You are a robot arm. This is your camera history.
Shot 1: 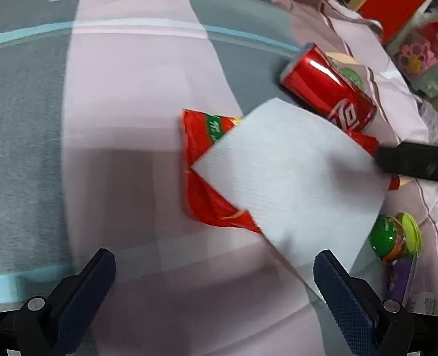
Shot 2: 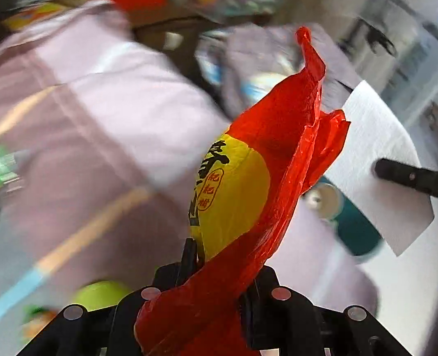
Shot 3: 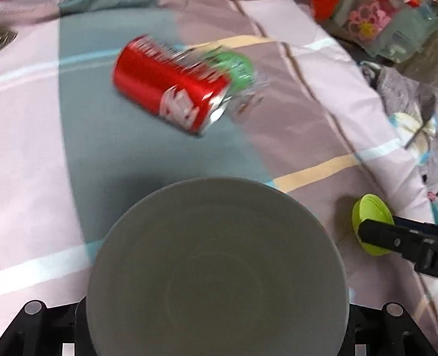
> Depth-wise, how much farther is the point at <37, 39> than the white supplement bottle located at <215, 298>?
15.9 centimeters
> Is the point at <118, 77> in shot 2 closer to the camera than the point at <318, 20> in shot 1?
yep
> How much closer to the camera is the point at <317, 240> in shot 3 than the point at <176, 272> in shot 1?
5.6 centimeters
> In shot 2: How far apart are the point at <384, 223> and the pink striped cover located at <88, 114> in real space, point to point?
34.6 centimeters
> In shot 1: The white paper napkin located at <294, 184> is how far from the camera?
16.1 centimeters
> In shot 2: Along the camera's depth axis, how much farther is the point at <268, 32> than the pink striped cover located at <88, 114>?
22.8 centimeters
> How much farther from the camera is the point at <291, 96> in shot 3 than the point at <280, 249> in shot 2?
4.9 centimeters
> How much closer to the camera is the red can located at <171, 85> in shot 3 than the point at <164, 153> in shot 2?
10.4 centimeters
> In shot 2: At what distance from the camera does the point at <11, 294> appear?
15.4 centimeters
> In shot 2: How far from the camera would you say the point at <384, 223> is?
18.7 centimeters
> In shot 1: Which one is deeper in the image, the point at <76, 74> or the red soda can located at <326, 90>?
the red soda can located at <326, 90>
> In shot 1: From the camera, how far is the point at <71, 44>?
16.2 centimeters
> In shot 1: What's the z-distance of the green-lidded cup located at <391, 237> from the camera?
18.9 centimeters
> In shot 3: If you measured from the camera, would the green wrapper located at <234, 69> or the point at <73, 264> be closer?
the point at <73, 264>
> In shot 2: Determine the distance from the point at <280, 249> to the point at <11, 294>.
27.2 centimeters
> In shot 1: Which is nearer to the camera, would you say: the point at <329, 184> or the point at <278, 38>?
the point at <329, 184>
